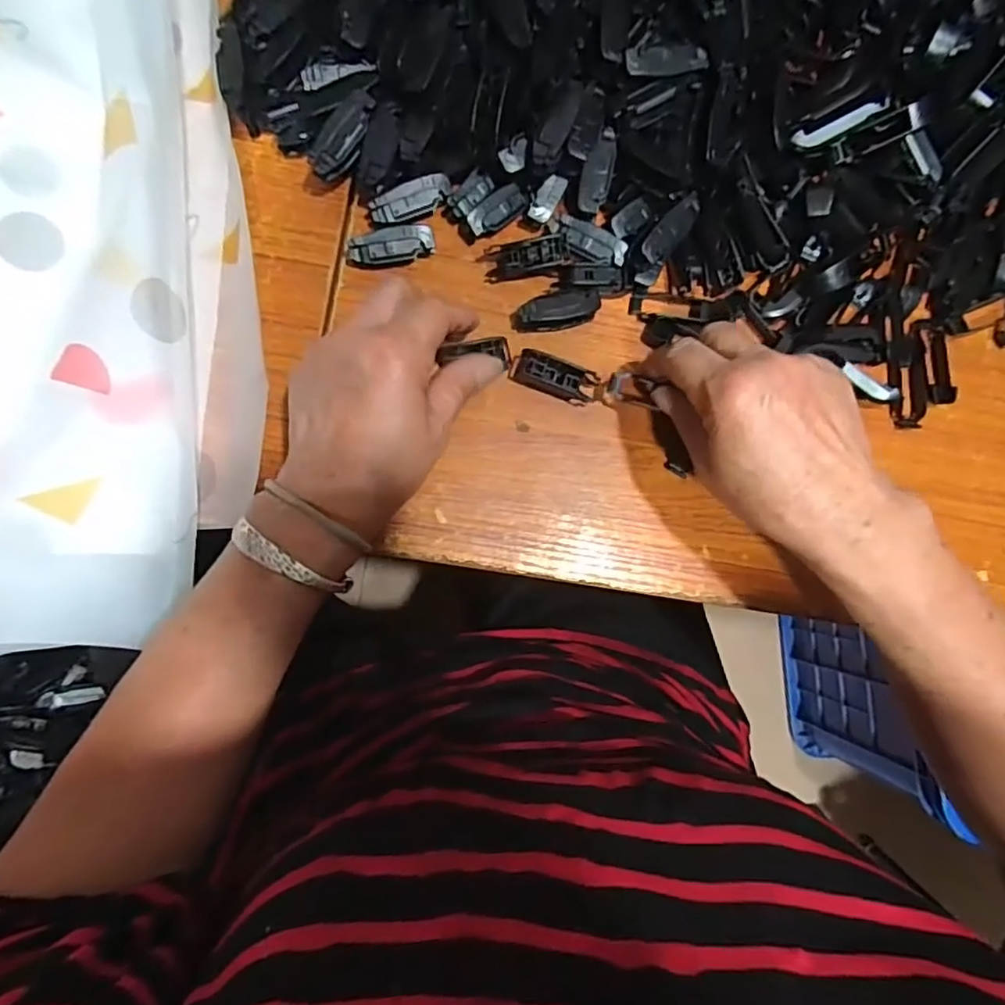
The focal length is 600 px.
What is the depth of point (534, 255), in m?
0.35
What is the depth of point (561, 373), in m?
0.35
